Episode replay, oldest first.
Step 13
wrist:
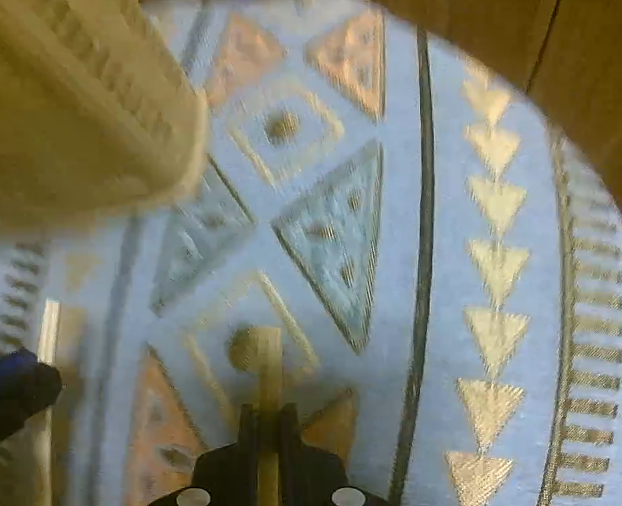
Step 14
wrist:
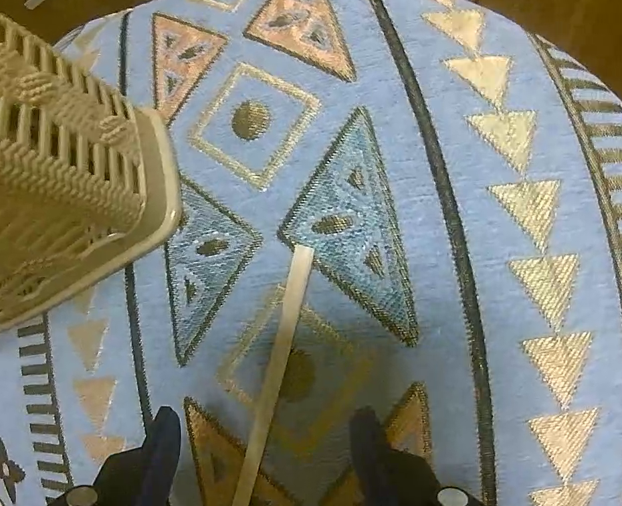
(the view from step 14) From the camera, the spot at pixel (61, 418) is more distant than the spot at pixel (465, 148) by three centimetres.
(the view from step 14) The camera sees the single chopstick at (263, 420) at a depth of fourteen centimetres.
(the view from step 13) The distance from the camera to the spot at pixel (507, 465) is thirteen centimetres.
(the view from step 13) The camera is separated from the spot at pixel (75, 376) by seventeen centimetres.
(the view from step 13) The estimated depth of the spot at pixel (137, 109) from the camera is fifteen centimetres.
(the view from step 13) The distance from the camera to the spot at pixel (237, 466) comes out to nine centimetres.
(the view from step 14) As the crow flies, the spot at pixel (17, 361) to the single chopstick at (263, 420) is fifteen centimetres.
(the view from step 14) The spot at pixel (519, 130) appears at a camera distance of fourteen centimetres.
